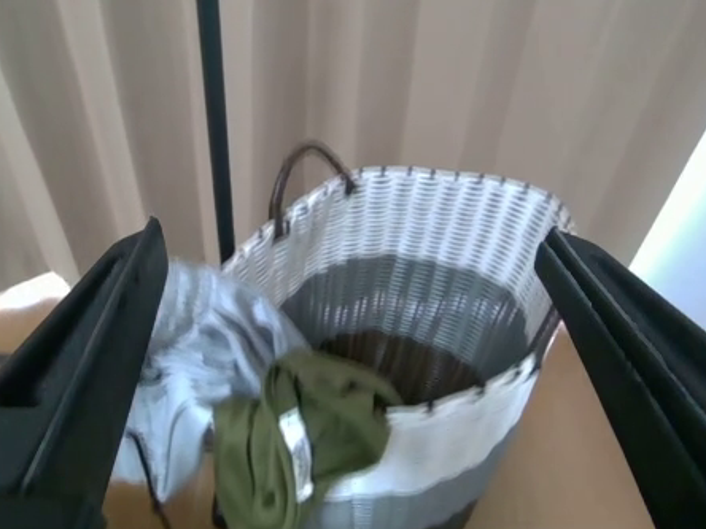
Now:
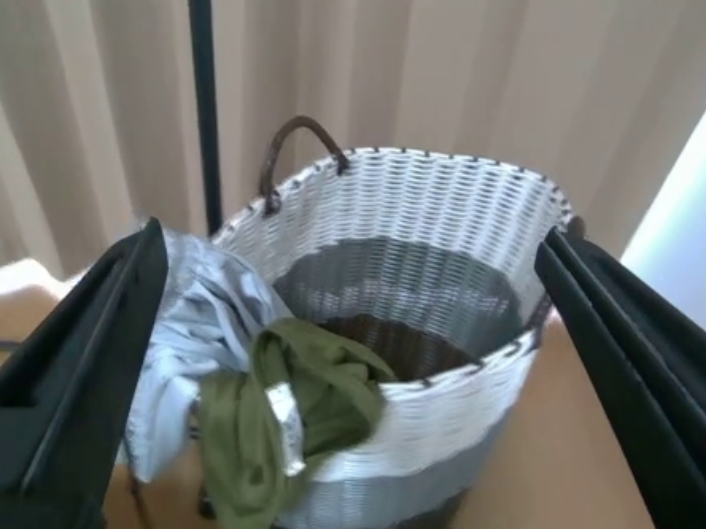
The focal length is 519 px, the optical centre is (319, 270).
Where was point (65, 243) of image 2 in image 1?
[84, 258]
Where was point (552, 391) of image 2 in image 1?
[559, 403]
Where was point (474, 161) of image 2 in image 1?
[479, 182]
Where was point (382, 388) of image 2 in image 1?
[388, 418]
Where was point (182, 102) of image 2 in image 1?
[194, 125]
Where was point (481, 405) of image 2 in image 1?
[485, 428]
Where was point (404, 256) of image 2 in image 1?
[411, 274]
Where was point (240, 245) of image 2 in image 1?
[252, 270]
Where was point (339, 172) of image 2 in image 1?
[347, 194]
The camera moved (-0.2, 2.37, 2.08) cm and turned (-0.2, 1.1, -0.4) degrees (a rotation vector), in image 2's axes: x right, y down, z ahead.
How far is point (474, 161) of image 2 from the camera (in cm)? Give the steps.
Match in image 1: (479, 182)
Lens distortion: small
With the camera's turn undone = (479, 182) rotated by (0.2, -1.1, 0.4) degrees = (469, 182)
Shift in y = 182 - 161 = 21 px
Pixels from centre = 182 - 270 = -88 px
Depth = (focal length × move down - pixels from centre × move ahead) / shift = (519 × 2.37 - (-88) × 2.08) / 21 = (1230.03 - (-183.04)) / 21 = 1413.07 / 21 = 67.3 cm
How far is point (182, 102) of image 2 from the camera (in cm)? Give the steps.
Match in image 1: (194, 125)
Lens distortion: small
With the camera's turn undone = (194, 125) rotated by (0.2, -1.1, 0.4) degrees = (184, 121)
Shift in y = 121 - 102 = 19 px
Pixels from centre = 121 - 270 = -149 px
Depth = (focal length × move down - pixels from centre × move ahead) / shift = (519 × 2.37 - (-149) × 2.08) / 19 = (1230.03 - (-309.92)) / 19 = 1539.95 / 19 = 81.0 cm
